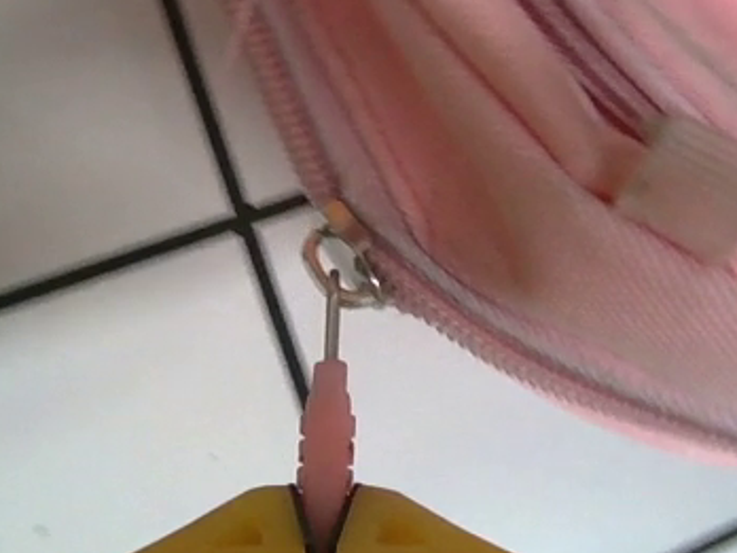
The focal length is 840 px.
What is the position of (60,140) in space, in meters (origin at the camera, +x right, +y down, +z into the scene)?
(-0.058, -0.026, 0.153)

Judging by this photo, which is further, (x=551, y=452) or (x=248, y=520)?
(x=551, y=452)

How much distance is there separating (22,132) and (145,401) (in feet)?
0.183

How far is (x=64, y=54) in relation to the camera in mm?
153

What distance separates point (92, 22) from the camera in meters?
0.155

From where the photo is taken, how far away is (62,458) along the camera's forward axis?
0.153 meters

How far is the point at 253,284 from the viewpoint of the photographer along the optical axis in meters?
0.164

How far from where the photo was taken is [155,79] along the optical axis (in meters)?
0.158

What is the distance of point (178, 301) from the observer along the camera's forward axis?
0.160m

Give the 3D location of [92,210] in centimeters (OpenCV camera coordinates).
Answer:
(-5.3, -1.2, 15.5)

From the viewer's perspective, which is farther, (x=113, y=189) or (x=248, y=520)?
(x=113, y=189)

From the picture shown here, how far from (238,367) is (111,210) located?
1.53 inches

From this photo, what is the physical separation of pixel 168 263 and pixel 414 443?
0.202 feet

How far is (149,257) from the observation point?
0.158 m

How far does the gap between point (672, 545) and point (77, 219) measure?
0.143 meters

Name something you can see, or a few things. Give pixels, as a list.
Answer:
- zip (346, 268)

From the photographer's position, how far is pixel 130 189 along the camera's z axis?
15.7 cm
